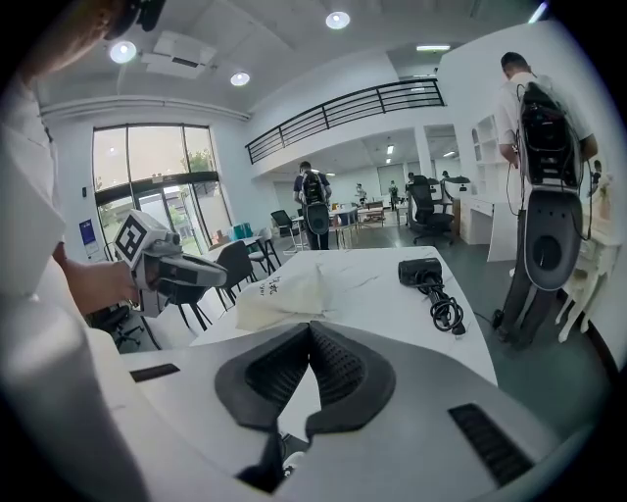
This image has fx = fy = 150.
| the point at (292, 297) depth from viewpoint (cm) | 39.6 |
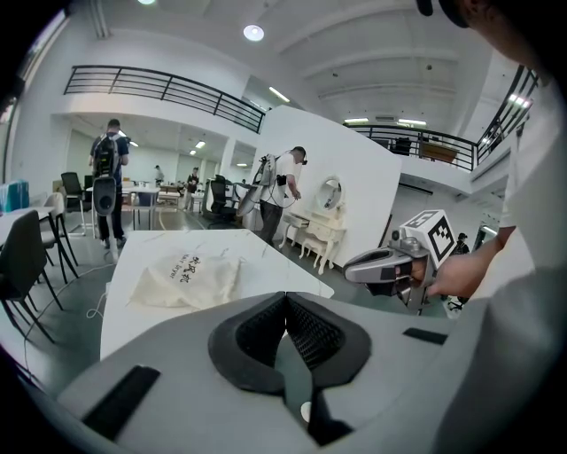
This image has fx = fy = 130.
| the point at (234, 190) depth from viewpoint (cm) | 350.0 |
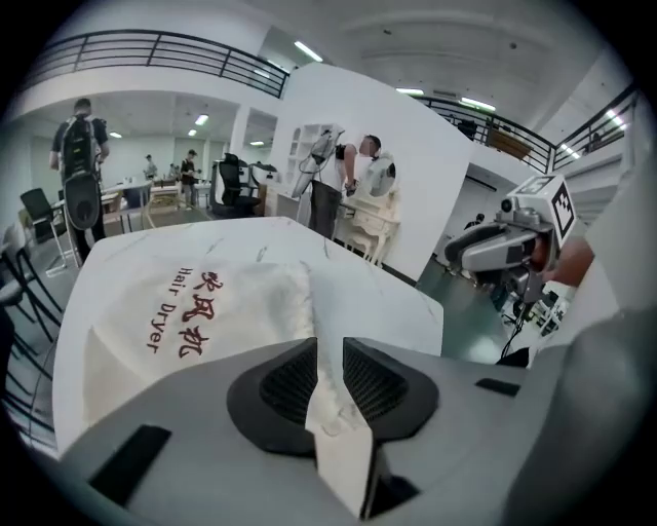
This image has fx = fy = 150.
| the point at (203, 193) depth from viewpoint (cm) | 271.1 |
